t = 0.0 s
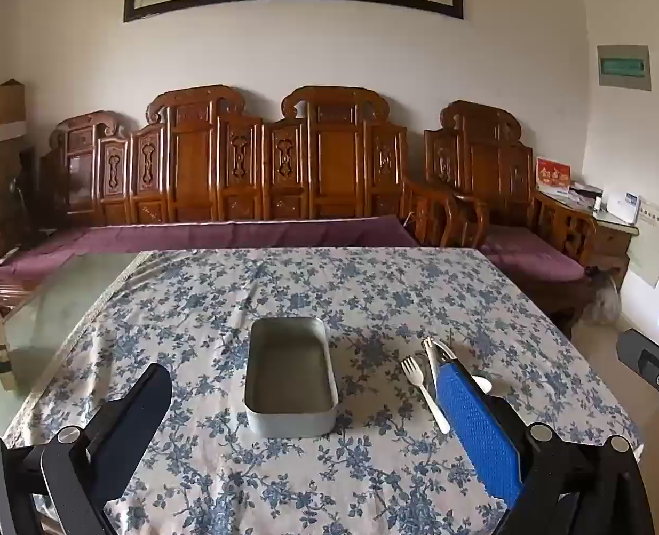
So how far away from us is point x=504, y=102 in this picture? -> About 59.2 in
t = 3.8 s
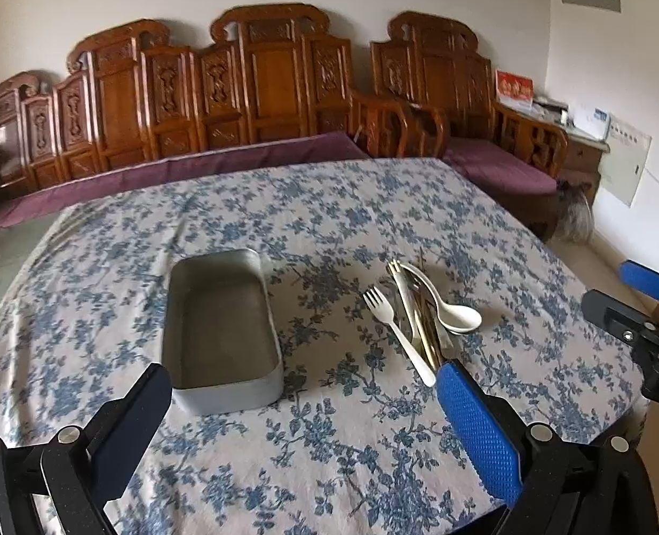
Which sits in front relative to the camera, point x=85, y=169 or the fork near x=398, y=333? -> The fork near x=398, y=333
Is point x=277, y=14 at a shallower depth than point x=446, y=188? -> No
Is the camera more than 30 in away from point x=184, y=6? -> Yes
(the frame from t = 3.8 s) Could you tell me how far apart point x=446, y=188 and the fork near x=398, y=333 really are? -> About 19.3 in
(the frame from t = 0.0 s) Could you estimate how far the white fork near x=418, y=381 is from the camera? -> About 19.4 in
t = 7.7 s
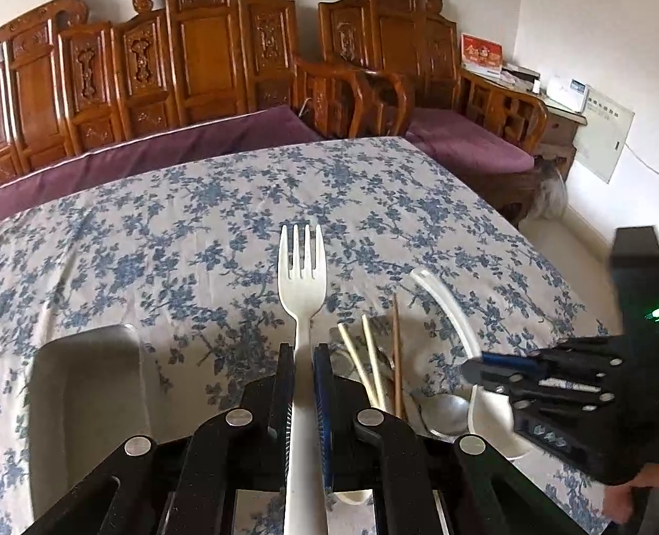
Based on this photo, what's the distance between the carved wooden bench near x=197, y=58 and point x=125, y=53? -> About 11.1 in
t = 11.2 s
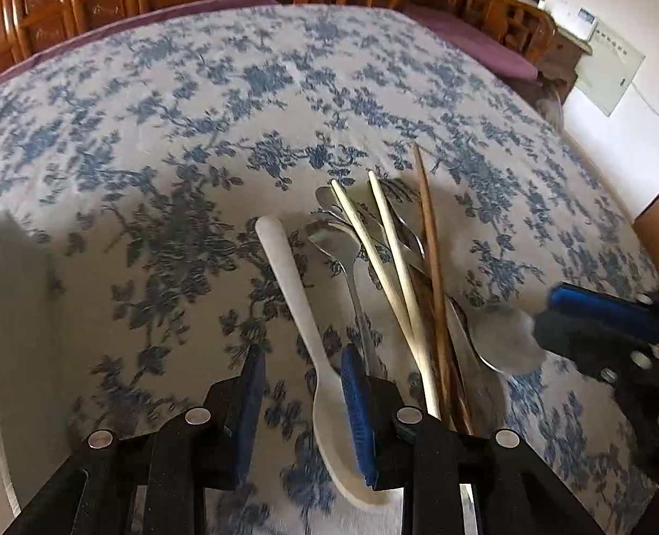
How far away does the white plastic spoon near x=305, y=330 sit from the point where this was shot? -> About 5.9 in
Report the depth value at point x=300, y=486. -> About 4.7 in
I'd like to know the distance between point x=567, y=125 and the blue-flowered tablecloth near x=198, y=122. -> About 71.8 in
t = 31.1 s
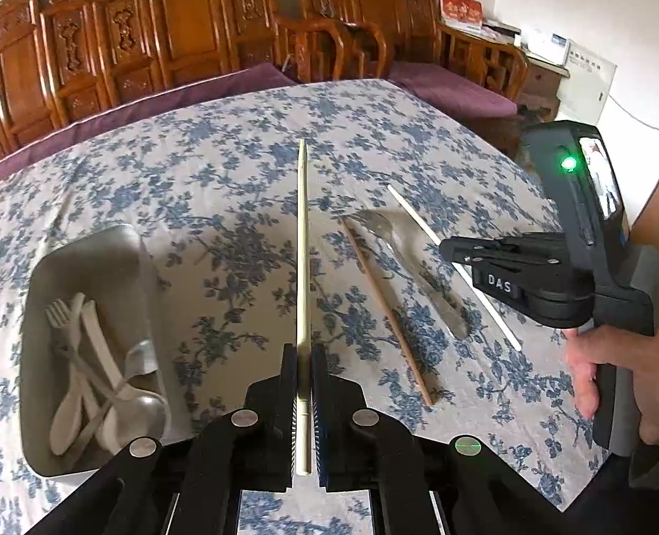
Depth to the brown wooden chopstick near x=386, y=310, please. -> About 10.8 in
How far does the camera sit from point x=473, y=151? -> About 19.1 in
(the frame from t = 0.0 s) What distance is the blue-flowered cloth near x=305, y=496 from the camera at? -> About 12.4 in
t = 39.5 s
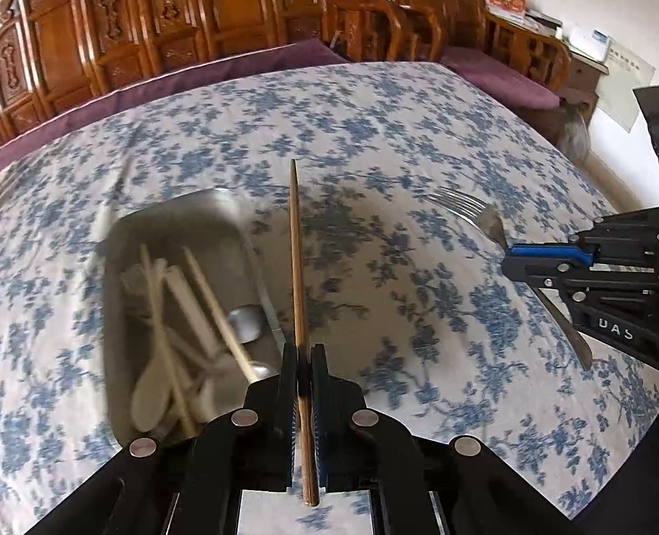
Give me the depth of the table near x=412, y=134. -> About 17.1 in
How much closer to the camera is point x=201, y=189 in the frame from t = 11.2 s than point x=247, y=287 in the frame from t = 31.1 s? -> 3.6 in
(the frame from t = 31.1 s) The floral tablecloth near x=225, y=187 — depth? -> About 14.9 in
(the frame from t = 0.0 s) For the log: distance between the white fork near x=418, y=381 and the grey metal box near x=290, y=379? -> About 8.0 in
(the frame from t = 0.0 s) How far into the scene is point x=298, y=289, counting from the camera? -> About 29.3 in
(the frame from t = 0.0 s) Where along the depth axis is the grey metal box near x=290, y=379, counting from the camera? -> About 19.4 in
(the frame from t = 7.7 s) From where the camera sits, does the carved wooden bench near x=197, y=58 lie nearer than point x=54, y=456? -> No
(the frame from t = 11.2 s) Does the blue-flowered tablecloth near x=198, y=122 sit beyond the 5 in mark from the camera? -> Yes
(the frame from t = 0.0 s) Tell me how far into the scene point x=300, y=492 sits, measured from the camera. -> About 12.6 in
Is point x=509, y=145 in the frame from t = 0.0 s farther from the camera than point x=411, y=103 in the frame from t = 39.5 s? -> Yes
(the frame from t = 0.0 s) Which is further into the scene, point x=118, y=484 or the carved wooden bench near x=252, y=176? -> The carved wooden bench near x=252, y=176
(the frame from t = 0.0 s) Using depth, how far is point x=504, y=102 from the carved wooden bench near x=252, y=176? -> About 57.6 in
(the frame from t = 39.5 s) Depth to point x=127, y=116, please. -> About 19.3 in
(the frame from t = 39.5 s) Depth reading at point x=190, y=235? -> About 11.6 in
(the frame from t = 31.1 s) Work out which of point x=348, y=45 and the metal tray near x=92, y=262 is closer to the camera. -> The metal tray near x=92, y=262
